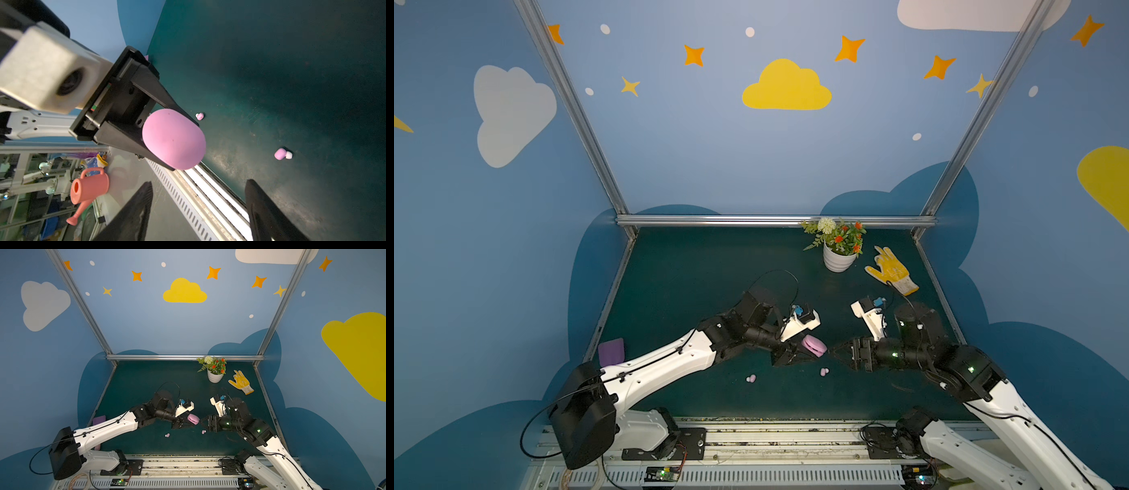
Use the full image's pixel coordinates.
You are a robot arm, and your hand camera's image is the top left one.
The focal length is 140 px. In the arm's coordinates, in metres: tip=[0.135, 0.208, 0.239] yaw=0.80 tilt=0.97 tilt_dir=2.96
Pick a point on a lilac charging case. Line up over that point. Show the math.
Lilac charging case: pixel (173, 138)
Spot straight below the gripper: (266, 164)
Error right in the picture ≈ -0.013 m
Error up in the picture ≈ 0.032 m
Picture right, in the arm's axes = (cos(yaw), sin(yaw)) = (cos(0.80), sin(0.80)) = (0.697, 0.717)
Picture up, in the arm's axes = (-sin(yaw), cos(yaw)) = (-0.717, 0.697)
Move = error right · picture right + error up · picture up = -0.013 · (0.697, 0.717) + 0.032 · (-0.717, 0.697) = (-0.032, 0.013) m
New position = tip + move = (0.135, 0.208) + (-0.032, 0.013) = (0.103, 0.221) m
Distance to move = √((-0.032)² + 0.013²) = 0.035 m
Lined up before moving (within 0.02 m)? 0.035 ≥ 0.02, so no
